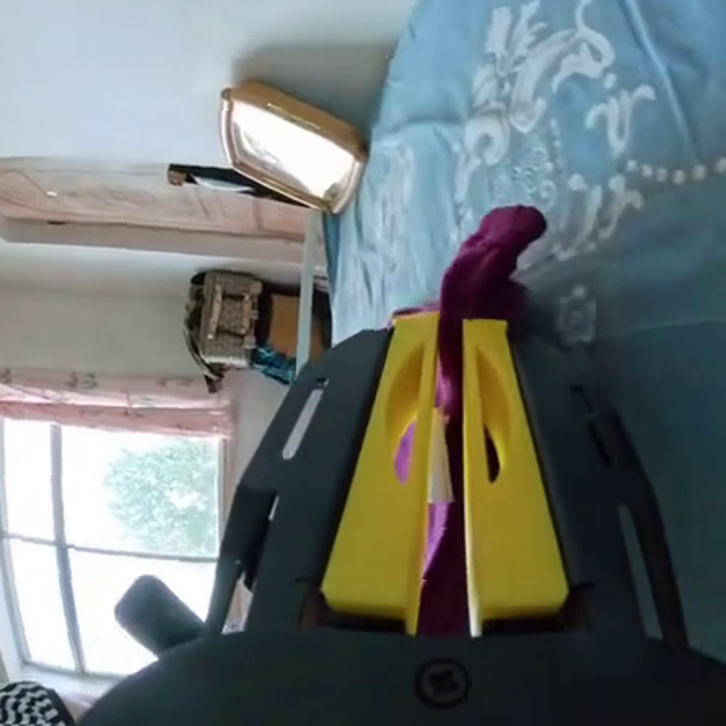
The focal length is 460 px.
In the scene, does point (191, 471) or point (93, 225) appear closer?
point (93, 225)

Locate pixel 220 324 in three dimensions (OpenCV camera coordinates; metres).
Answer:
(-0.879, -0.225, 2.760)

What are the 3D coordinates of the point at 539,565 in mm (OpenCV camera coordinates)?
(26, 32, 63)

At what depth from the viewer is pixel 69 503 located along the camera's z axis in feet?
11.991

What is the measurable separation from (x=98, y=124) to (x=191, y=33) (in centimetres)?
57.1

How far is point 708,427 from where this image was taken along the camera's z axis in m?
0.157

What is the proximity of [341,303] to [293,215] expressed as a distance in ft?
3.468

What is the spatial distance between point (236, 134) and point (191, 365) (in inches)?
106.84

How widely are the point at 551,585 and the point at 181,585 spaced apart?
14.943 ft

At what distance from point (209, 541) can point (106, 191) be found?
9.814ft

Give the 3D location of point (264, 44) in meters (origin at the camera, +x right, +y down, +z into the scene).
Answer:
(-0.235, -0.657, 0.821)

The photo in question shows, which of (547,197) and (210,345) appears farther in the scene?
(210,345)

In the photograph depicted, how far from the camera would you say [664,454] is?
0.595 ft

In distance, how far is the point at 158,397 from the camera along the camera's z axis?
349.6cm

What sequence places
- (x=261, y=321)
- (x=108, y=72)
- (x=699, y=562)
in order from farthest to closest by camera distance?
(x=261, y=321) > (x=108, y=72) > (x=699, y=562)

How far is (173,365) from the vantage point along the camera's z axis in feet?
11.613

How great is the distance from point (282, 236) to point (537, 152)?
2.366 m

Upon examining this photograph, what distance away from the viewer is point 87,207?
6.921 ft

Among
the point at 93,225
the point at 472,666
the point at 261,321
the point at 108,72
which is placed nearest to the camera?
the point at 472,666

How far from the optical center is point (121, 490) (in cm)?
371.4

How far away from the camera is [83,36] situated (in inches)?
29.91

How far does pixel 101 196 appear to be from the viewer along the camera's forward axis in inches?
76.98

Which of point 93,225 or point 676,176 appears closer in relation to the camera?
point 676,176
